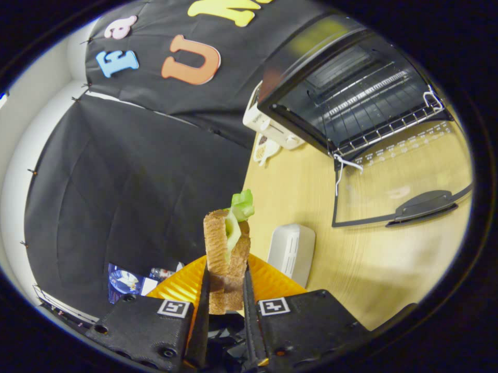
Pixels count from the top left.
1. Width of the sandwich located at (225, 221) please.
About 2.9 centimetres, judging by the image.
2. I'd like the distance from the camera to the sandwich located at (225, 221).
Approximately 11.8 centimetres.
